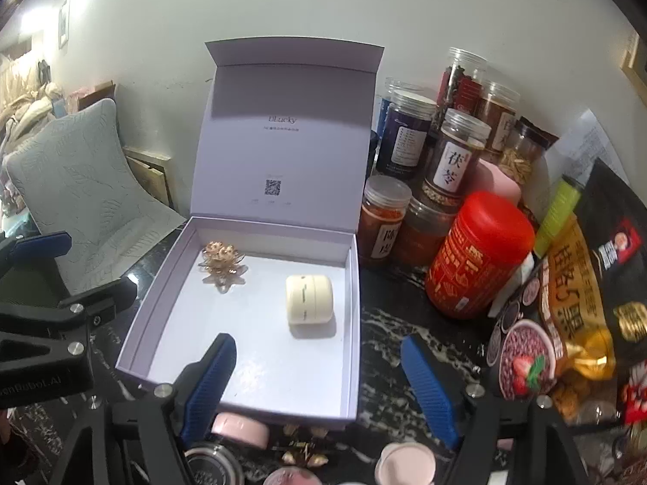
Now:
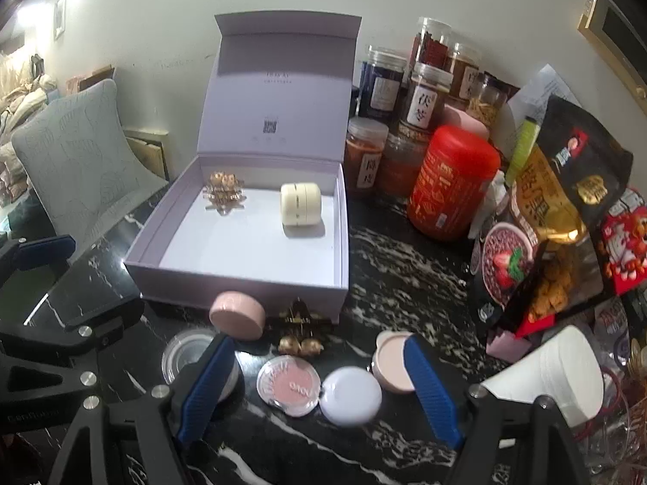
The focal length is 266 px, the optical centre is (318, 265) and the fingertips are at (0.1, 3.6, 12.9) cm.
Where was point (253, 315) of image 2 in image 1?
[255, 439]
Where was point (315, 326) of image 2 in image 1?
[320, 446]
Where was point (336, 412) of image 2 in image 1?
out of view
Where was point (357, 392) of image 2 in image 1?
out of view
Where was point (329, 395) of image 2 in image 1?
out of view
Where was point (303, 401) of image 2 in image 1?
out of view
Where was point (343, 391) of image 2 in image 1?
out of view
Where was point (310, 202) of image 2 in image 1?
[320, 300]
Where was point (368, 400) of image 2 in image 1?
out of view
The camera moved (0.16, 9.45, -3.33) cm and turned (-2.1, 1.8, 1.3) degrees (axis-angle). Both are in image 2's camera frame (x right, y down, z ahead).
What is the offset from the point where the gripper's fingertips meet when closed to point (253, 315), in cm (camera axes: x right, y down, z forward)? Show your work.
Match in image 1: (255, 439)
Lens distortion: too large to triangulate
Depth by eye ≈ 21.2 cm
Right of the camera ≈ -5.4 cm
Down from the camera ≈ 4.1 cm
From the fingertips = (right, down, depth) - fingertips = (-5.4, 4.1, 21.2) - (0.1, 3.6, 12.9) = (-5.5, 0.5, 8.3) cm
If I closed now, would that point be between the fingertips? no
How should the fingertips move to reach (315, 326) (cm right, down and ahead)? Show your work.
Match in image 1: (320, 446)
Lens distortion: too large to triangulate
Depth by eye ≈ 22.5 cm
Right of the camera = (x - centre x) × depth / focal length = (315 - 318) × 22.5 / 266 = -0.3 cm
Down from the camera = (y - centre y) × depth / focal length = (326 - 265) × 22.5 / 266 = 5.2 cm
From the fingertips = (right, down, depth) - fingertips = (-0.3, 5.2, 22.5) - (0.1, 3.6, 12.9) = (-0.4, 1.6, 9.6) cm
If I closed now, would that point be between the fingertips? no
